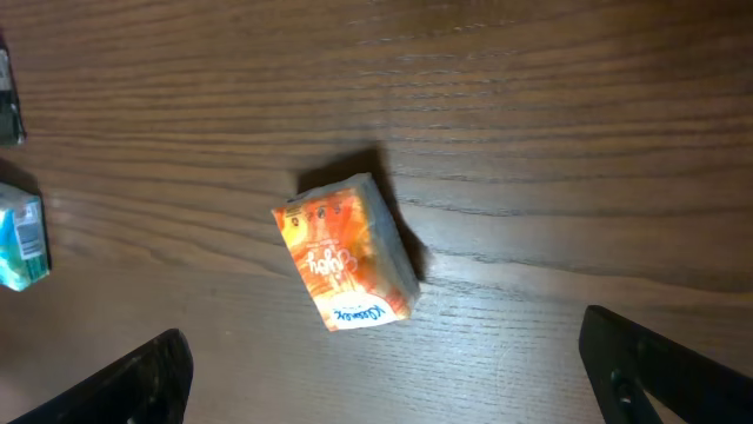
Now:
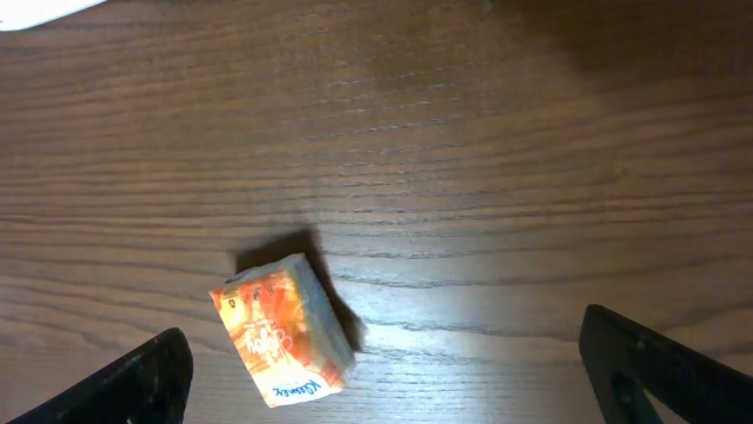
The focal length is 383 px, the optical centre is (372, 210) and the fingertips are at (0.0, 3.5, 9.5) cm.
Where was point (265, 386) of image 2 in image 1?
[326, 309]
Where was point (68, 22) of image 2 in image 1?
out of view
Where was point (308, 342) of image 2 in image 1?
[373, 266]
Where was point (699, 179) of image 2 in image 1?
out of view
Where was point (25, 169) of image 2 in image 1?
[90, 82]
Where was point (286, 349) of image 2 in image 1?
[350, 271]
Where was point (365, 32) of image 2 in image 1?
out of view
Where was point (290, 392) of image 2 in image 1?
[352, 316]
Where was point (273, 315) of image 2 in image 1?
[338, 234]
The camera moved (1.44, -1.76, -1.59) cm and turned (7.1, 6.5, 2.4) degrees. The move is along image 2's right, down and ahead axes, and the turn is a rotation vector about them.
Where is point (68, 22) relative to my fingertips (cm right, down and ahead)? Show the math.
Same point in image 1: out of view, so can't triangulate
Estimated depth ~ 20.4 cm
Right of the camera ~ -16.4 cm
Down from the camera ~ -10.1 cm
From the fingertips = (right, down, depth) - fingertips = (-16.4, -10.1, 20.4) - (0.0, 3.5, 9.5) = (-16.4, -13.6, 10.9) cm
If I closed now, would that point be between the fingertips? no
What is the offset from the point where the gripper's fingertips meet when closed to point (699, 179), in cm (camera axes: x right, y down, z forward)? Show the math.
Same point in image 1: out of view, so can't triangulate
Estimated depth ~ 16.7 cm
Right of the camera ~ 14.4 cm
Down from the camera ~ -1.3 cm
From the fingertips = (right, down, depth) - fingertips = (14.4, -1.3, 16.7) - (0.0, 3.5, 9.5) = (14.4, -4.8, 7.2) cm
If I closed now, would that point be between the fingertips? no
